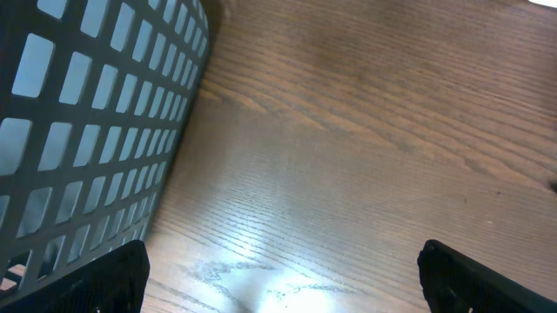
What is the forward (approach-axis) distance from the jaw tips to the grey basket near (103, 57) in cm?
Roughly 9.5 cm.
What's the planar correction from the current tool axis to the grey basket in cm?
Left by 9.9 cm, up by 5.3 cm.
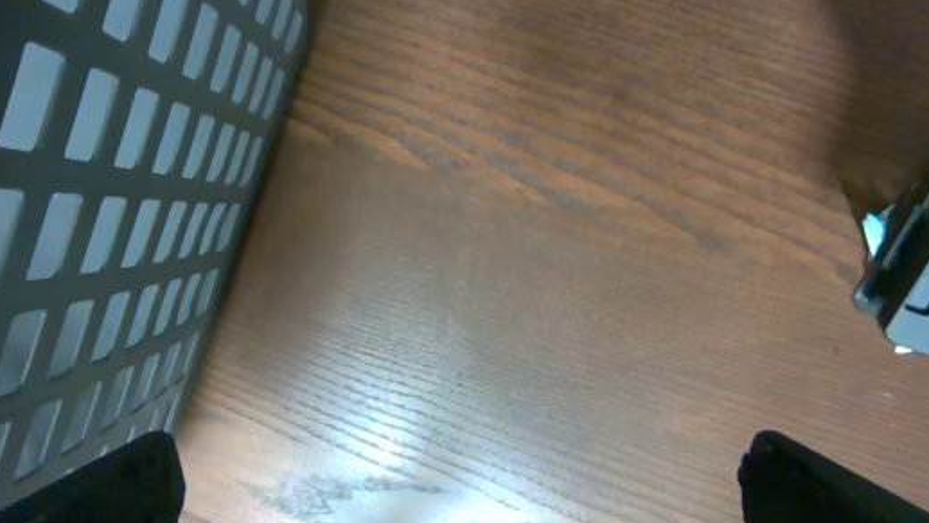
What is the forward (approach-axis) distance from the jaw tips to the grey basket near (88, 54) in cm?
Roughly 9.5 cm.
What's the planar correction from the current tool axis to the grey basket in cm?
Left by 10.0 cm, up by 5.3 cm.
